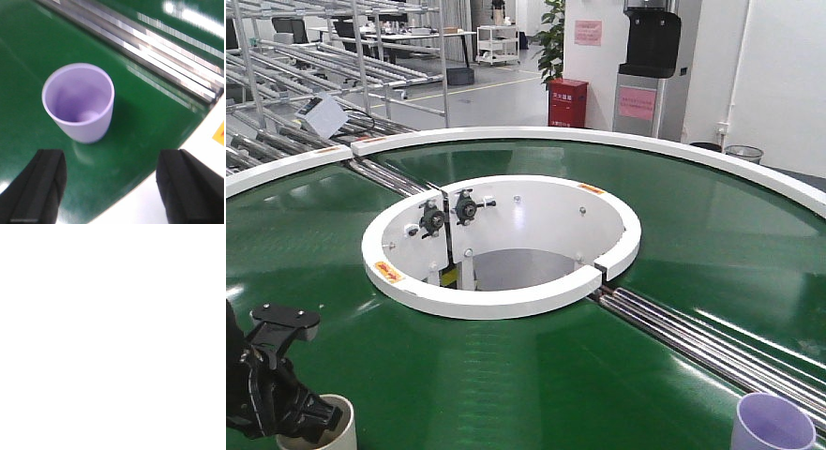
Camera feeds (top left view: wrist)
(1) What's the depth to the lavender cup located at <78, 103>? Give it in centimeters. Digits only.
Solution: 31.8
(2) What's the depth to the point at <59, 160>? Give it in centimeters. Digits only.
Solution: 10.5
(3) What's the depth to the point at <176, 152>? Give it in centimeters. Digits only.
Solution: 10.6
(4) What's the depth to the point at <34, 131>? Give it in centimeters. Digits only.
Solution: 33.6
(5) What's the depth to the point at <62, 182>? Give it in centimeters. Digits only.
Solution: 11.0
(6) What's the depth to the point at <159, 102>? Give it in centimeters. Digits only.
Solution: 34.8
